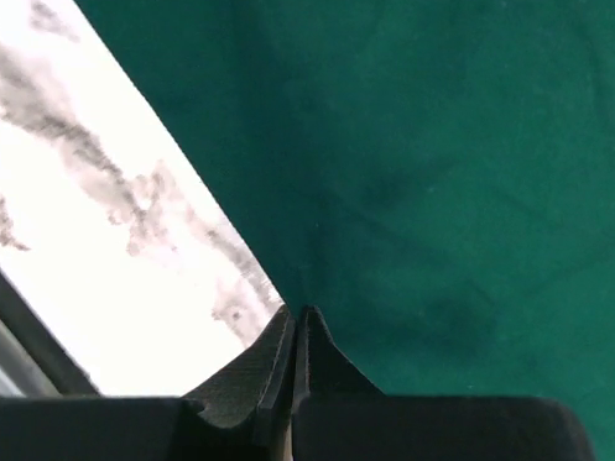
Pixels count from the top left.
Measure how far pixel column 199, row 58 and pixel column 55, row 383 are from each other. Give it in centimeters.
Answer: roughly 17.2 centimeters
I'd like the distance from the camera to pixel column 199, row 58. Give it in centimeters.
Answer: Roughly 16.5 centimeters.
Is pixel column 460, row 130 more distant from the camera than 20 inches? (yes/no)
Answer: no
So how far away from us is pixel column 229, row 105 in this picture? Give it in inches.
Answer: About 6.7 inches from the camera.
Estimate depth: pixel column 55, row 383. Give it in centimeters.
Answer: It's 23.4 centimeters away.
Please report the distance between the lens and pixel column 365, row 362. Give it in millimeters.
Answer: About 190 millimeters.
